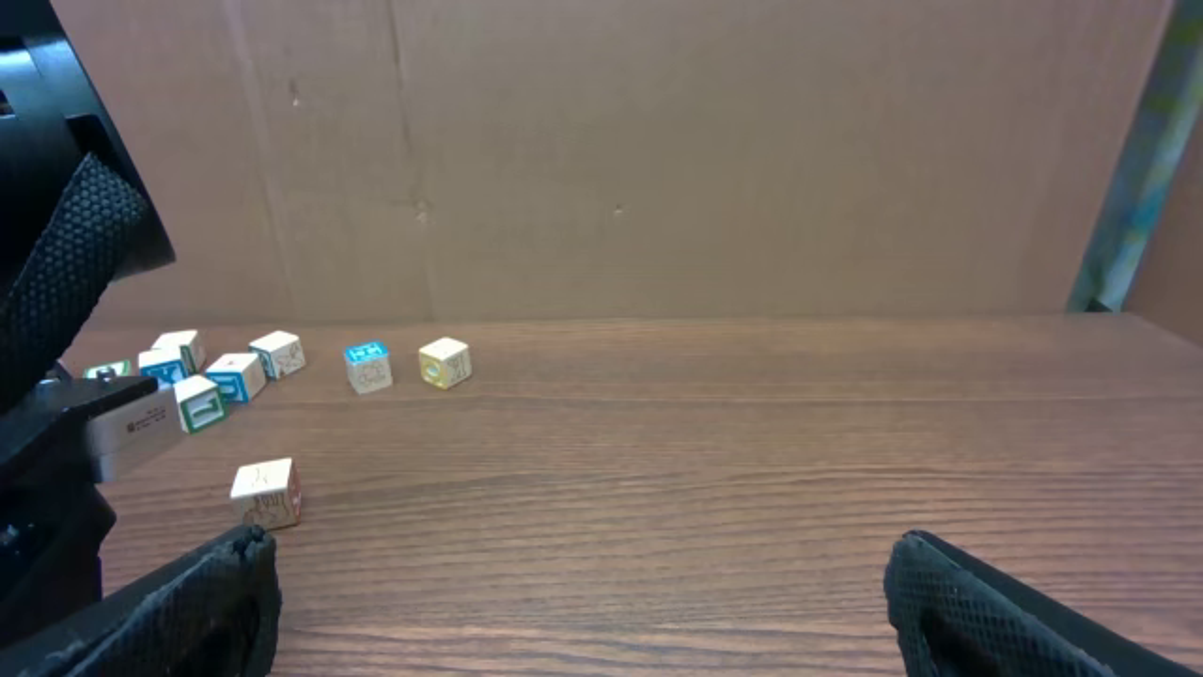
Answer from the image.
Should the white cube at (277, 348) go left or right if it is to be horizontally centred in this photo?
right

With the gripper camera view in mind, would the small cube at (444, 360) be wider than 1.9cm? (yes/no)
Yes

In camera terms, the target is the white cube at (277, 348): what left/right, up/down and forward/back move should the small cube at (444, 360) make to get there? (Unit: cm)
left by 15.1, up by 0.9, forward by 2.3

